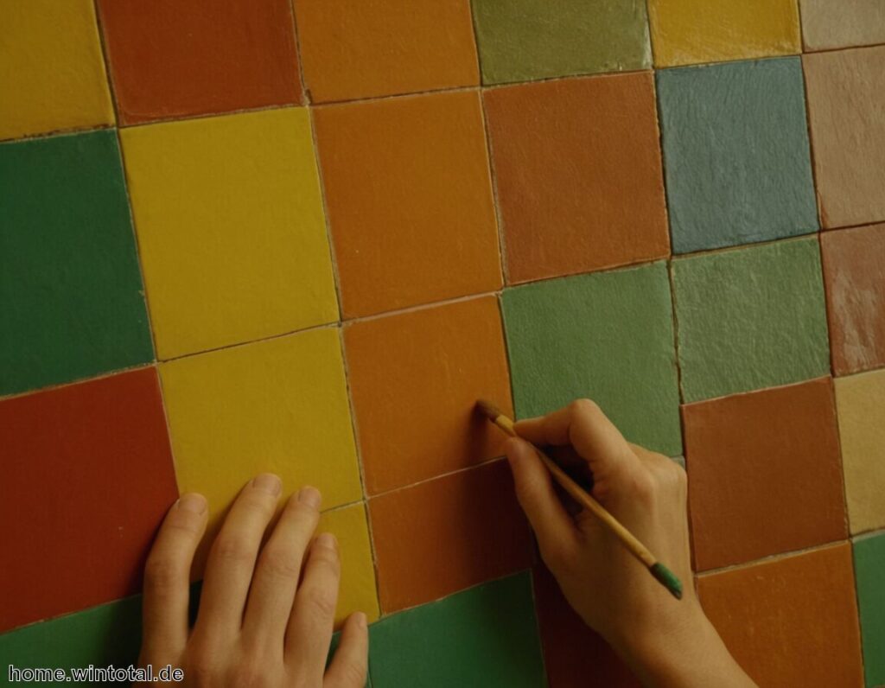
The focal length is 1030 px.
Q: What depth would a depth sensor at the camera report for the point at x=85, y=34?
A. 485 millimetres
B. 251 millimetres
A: A
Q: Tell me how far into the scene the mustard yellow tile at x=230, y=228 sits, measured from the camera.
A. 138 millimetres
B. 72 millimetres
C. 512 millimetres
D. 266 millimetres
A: C
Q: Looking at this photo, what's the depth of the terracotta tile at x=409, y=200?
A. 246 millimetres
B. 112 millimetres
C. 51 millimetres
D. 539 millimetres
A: D
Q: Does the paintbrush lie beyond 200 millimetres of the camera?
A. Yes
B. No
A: A
